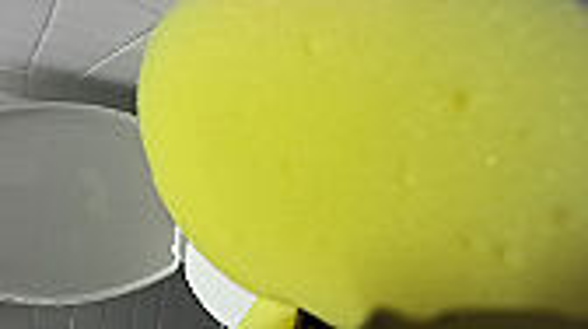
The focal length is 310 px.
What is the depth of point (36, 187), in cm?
57.4
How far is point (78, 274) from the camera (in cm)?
59.6
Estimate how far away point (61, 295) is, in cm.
57.3
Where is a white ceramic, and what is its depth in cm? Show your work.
Location: (89, 246)
Endpoints: (90, 106), (90, 299)
Apparent span = 299 − 106 = 193 px
True span ≈ 37.8 cm
Depth = focal length × true span ÷ apparent span = 310 × 37.8 ÷ 193 = 60.7 cm
